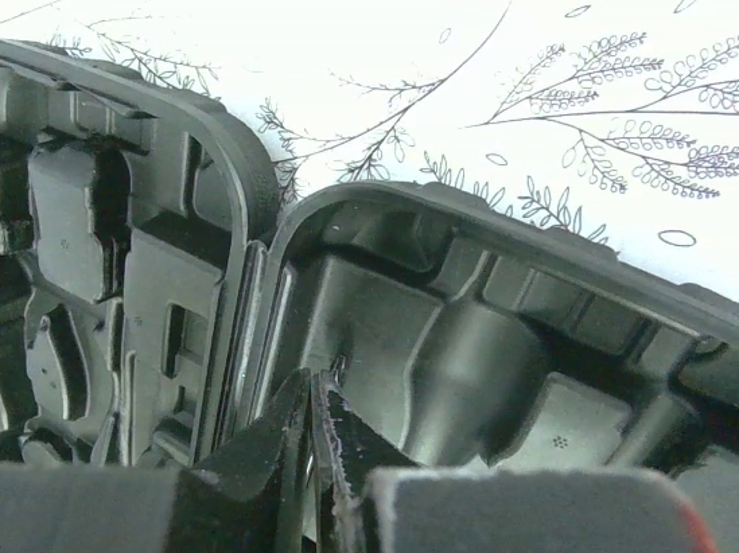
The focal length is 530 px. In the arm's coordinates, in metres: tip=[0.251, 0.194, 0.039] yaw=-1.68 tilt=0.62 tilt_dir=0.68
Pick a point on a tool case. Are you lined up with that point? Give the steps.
Tool case: at (136, 299)
Spot straight below the gripper: (340, 350)
Error right in the image: about -0.073 m
Error up in the image: about 0.007 m
Image right, in the arm's axes = (cos(yaw), sin(yaw)) = (cos(-1.68), sin(-1.68)) = (-0.109, -0.994)
Image up, in the arm's axes = (-sin(yaw), cos(yaw)) = (0.994, -0.109)
Move = error right * image right + error up * image up = -0.073 * (-0.109, -0.994) + 0.007 * (0.994, -0.109) = (0.015, 0.072) m
Target = tip + move = (0.251, 0.194) + (0.015, 0.072) = (0.266, 0.266) m
Distance to move = sqrt(0.015^2 + 0.072^2) = 0.074 m
Lined up (within 0.02 m)? 0.074 >= 0.02, so no
